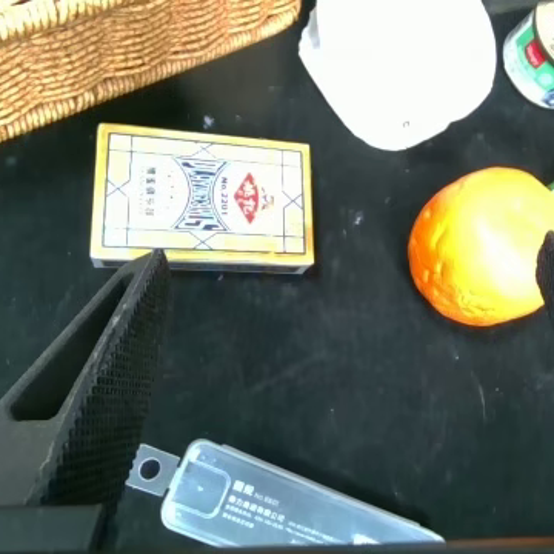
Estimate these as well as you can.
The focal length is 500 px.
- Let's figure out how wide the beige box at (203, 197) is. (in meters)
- Close to 0.062 meters.
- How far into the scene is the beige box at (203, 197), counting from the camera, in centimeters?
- About 22.1 centimeters.
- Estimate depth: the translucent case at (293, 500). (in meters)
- 0.206 meters or so.
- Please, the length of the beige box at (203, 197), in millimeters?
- Approximately 95 millimeters.
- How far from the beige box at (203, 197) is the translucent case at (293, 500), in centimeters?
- Straight line: 13.5 centimeters.
